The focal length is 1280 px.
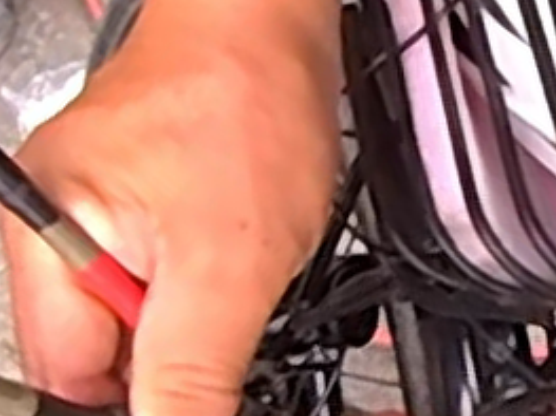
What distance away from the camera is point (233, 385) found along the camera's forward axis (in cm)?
31.9

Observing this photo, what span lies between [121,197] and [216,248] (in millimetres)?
29

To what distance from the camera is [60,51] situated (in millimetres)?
1259

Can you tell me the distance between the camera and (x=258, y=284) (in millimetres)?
313

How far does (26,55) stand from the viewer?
49.41 inches

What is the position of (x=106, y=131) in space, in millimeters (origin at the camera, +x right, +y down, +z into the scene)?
(-43, -19, 321)

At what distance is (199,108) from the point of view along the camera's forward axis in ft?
1.041

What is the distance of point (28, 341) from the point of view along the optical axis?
32.3 centimetres

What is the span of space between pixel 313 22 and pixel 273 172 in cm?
4.5

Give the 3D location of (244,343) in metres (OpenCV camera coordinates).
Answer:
(-0.008, 0.034, 0.317)

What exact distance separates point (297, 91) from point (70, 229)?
6.5cm

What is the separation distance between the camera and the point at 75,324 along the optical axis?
321mm

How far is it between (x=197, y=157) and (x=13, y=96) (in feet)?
3.133

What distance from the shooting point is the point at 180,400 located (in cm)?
31.7

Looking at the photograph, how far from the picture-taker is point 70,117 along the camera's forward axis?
1.069 feet

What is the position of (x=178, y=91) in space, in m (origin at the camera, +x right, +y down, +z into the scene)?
(-0.025, -0.029, 0.319)

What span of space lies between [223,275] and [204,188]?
0.022 meters

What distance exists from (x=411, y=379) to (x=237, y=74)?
0.295 m
